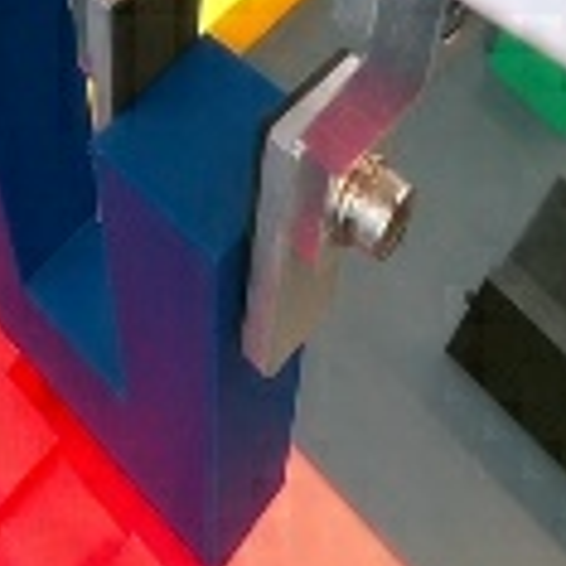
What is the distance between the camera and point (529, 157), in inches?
18.9 in.
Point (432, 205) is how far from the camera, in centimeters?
44.9 cm.
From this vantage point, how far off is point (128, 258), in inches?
5.8 in.
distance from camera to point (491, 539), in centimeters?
36.3 cm.
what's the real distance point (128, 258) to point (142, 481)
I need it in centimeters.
7.3 cm.
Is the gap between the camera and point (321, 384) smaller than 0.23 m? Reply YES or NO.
NO.
